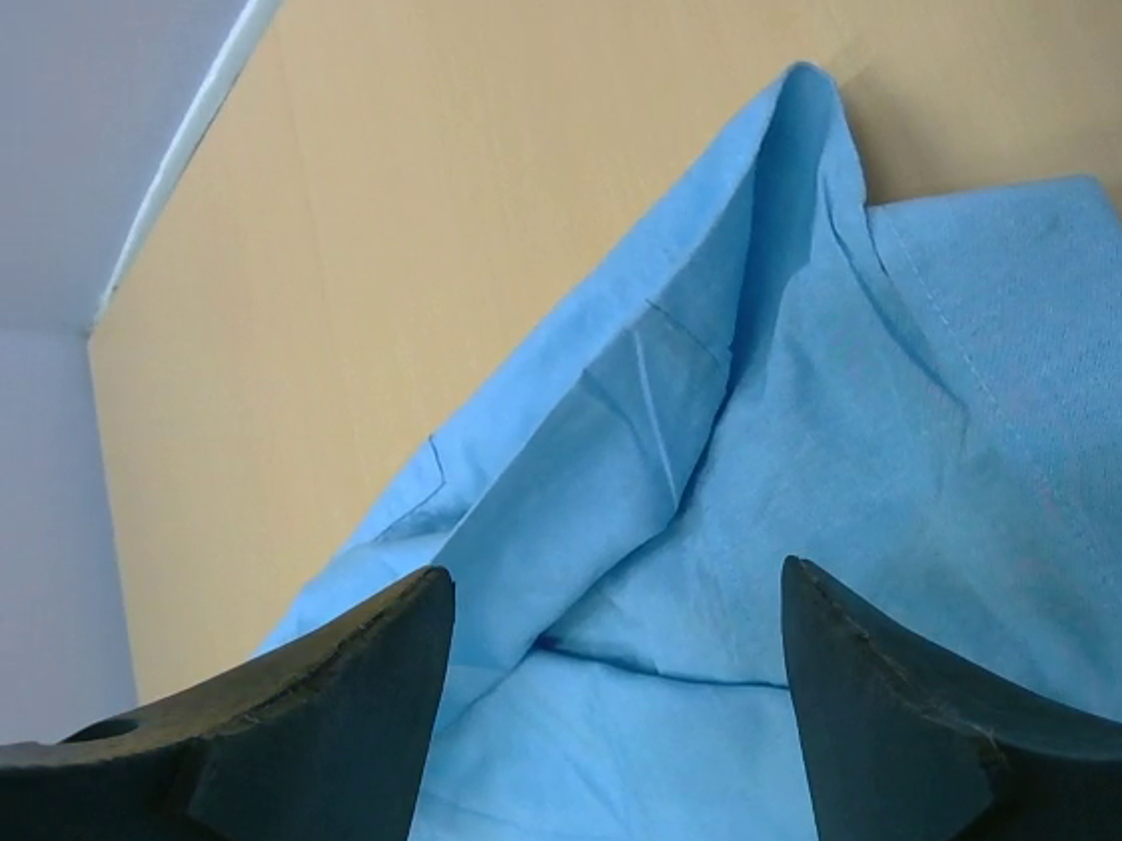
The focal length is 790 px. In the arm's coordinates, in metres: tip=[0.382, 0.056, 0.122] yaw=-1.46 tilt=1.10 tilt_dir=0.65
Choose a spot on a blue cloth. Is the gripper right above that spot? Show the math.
Blue cloth: at (947, 398)
Going straight down, the gripper lands at: (837, 551)
Error right in the image ≈ 0.034 m
Error up in the image ≈ 0.036 m
Image right, in the arm's axes = (cos(yaw), sin(yaw)) = (cos(-1.46), sin(-1.46)) = (0.111, -0.994)
Image up, in the arm's axes = (-sin(yaw), cos(yaw)) = (0.994, 0.111)
Move = error right × image right + error up × image up = 0.034 × (0.111, -0.994) + 0.036 × (0.994, 0.111) = (0.040, -0.030) m
Target = tip + move = (0.382, 0.056) + (0.040, -0.030) = (0.422, 0.026) m
Length of the move = √(0.040² + (-0.030)²) = 0.050 m
Lined up (within 0.02 m)? 0.050 ≥ 0.02, so no
